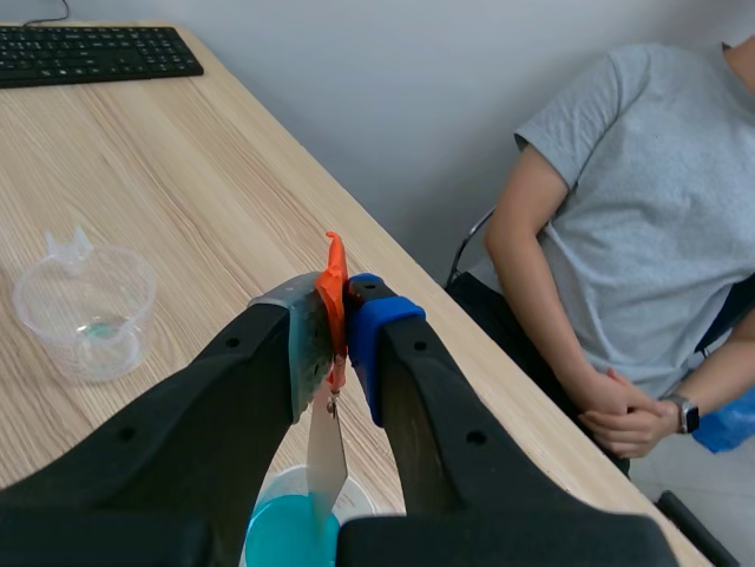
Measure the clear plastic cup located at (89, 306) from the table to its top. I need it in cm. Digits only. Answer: 9.2
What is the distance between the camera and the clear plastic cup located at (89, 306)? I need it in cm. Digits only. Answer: 42.2
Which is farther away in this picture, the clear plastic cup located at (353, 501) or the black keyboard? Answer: black keyboard
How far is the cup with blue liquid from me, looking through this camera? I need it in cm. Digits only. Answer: 34.6
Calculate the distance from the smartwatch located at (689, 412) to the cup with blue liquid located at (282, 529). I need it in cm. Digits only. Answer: 69.9
